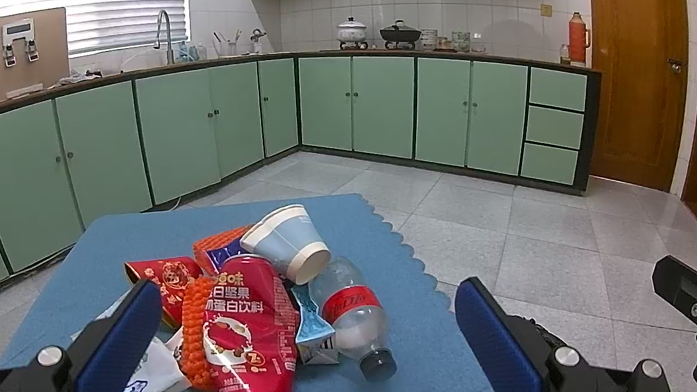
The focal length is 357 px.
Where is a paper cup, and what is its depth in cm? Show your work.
Location: (288, 242)
Opposite edges: (264, 216), (315, 277)
Apparent size = √((315 - 264)² + (277 - 216)²) = 80 px
Actual size ≈ 9.1 cm
Distance from the camera = focal length · actual size / apparent size = 357 · 9.1 / 80 = 40.6 cm
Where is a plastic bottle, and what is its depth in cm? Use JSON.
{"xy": [355, 315], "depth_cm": 33.7}
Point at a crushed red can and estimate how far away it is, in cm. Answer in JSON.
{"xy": [248, 331], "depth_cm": 30.5}
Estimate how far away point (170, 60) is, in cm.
215.2
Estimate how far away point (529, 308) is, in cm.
101.1
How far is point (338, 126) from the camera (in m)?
2.61
